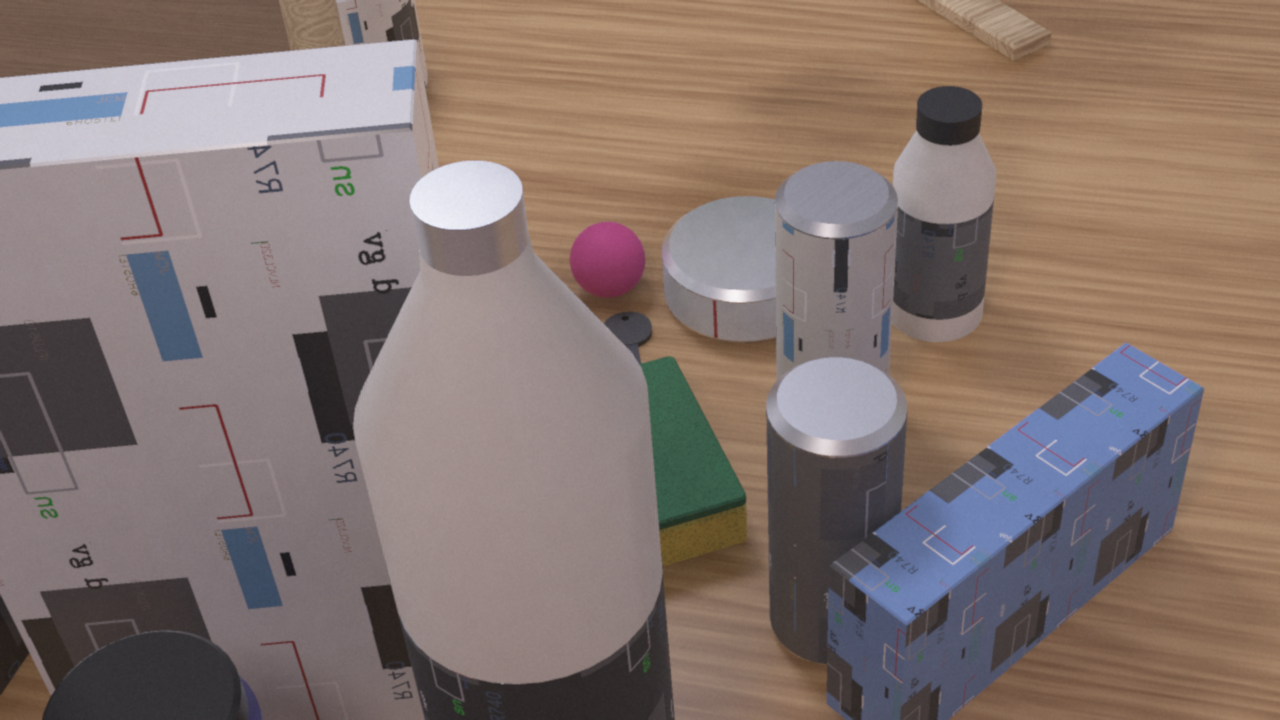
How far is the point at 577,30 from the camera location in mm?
1093

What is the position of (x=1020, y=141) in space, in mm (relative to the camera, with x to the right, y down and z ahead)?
(219, -126, 974)

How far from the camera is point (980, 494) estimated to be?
0.658m

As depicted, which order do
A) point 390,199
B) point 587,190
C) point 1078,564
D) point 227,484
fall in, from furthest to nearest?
point 587,190 → point 1078,564 → point 227,484 → point 390,199

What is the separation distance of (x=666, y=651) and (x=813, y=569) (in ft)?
0.371

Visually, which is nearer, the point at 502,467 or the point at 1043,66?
the point at 502,467

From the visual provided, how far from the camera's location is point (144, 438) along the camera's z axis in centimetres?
58.0

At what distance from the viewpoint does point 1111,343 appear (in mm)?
845

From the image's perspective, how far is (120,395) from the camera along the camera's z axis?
566 mm

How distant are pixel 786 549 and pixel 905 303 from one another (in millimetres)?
218

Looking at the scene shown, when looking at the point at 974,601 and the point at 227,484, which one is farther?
the point at 974,601

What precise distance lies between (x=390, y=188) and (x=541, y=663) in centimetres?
15.2

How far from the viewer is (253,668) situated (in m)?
0.668

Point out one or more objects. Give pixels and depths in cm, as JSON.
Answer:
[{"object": "can", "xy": [724, 269], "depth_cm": 85.2}]

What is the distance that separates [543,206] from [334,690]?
360 mm

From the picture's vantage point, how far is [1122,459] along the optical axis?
26.49 inches

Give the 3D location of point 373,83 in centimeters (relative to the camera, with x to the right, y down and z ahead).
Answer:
(-8.2, -8.5, 52.2)

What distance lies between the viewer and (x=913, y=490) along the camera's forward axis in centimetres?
78.1
